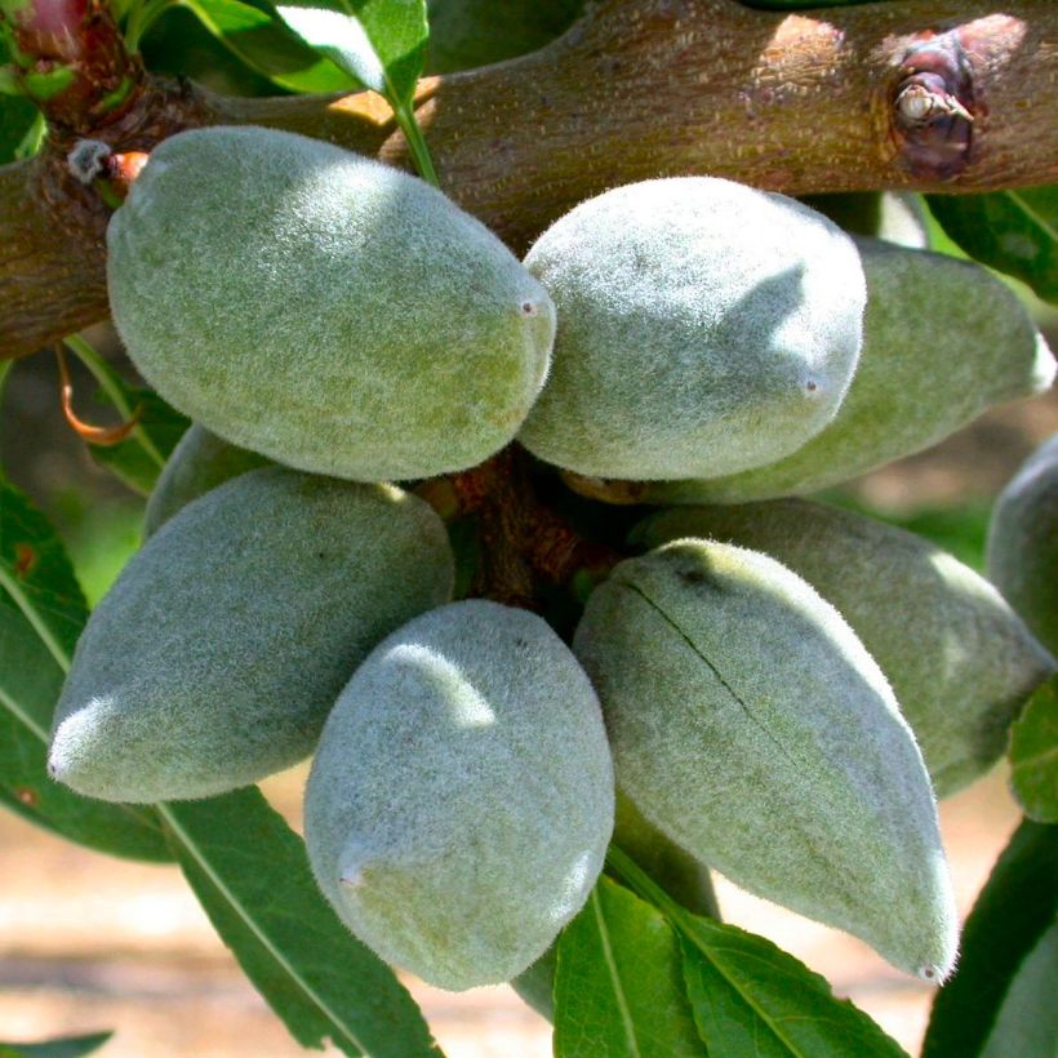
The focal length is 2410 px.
The distance from the camera to the unripe almond fruit at <772, 746> is 191 millimetres.
Physically, the green almond with pointed tip at <324, 305> is about 35 millimetres in length.
In real life, the unripe almond fruit at <772, 746> is about 42 millimetres long.
To fit around the green almond with pointed tip at <324, 305>, the fingers should spread 24 millimetres.
The width of the unripe almond fruit at <772, 746> is 22 millimetres.
